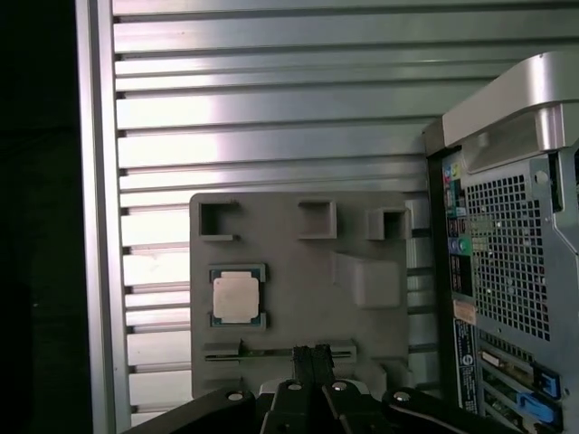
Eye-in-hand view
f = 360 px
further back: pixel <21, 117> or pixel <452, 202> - Pixel <21, 117>.
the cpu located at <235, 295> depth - 13.5 inches.
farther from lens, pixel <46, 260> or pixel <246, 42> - Pixel <46, 260>.
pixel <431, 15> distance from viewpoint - 15.0 inches.
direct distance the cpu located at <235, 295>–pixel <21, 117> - 48.4 inches.
